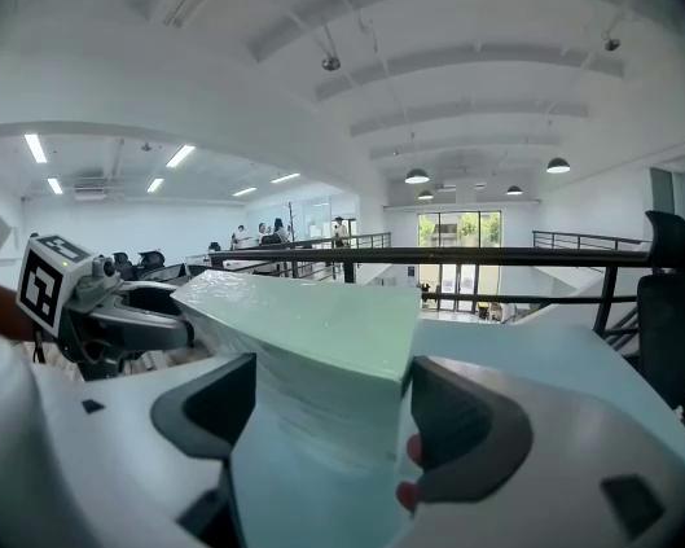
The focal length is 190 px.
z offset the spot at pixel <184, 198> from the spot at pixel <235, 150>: 2.81 meters
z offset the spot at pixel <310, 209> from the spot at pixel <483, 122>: 2.76 meters
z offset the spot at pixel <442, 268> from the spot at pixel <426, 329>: 6.90 meters
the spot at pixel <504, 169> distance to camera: 4.70 meters
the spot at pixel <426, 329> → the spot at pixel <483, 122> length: 5.27 meters
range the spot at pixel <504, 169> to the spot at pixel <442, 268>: 4.33 meters
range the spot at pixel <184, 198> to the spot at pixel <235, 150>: 4.64 meters
